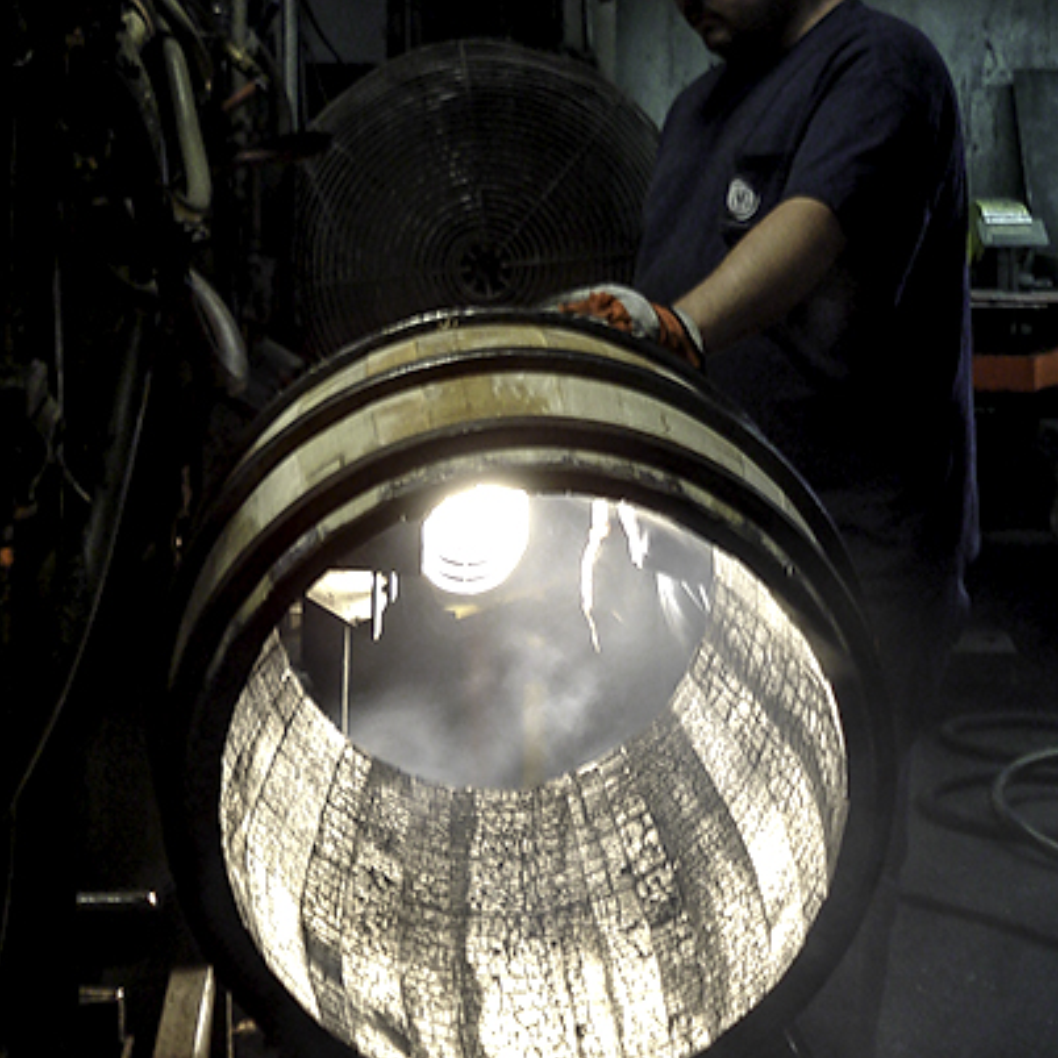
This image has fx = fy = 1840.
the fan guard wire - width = 0.76 m
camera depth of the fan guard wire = 3.72 m
